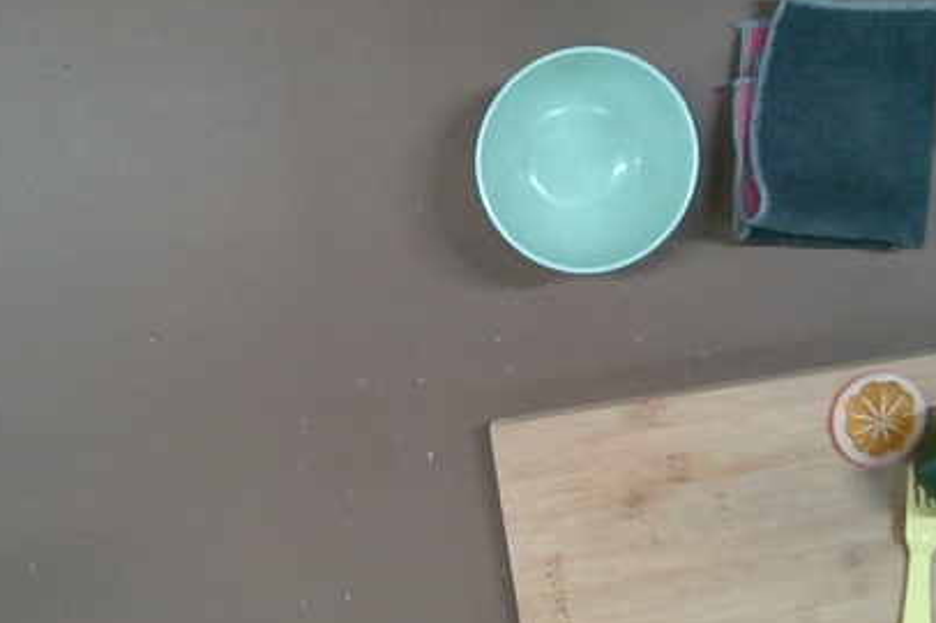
- With the least rotation, the arm should get the wooden cutting board @ (695, 524) off the edge of the image. Should the camera yaw left or right? Answer in JSON.
- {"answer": "left"}
- To slide the wooden cutting board @ (695, 524) to the nearest side edge of the photo, which way should it move, right or left? Answer in JSON.
- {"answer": "right"}
